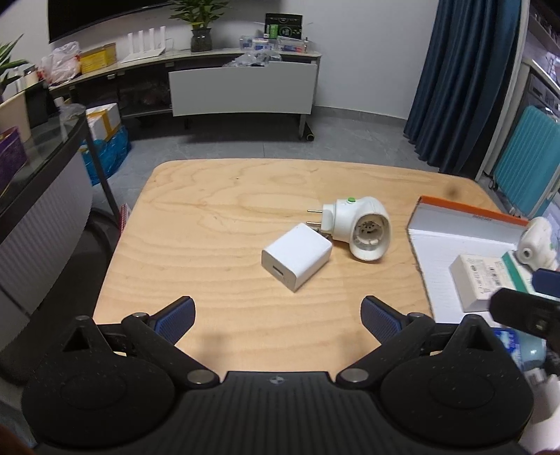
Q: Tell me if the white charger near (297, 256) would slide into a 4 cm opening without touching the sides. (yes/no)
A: no
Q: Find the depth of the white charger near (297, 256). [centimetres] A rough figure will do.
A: 22 cm
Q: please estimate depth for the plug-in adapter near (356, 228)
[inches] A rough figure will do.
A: 9 in
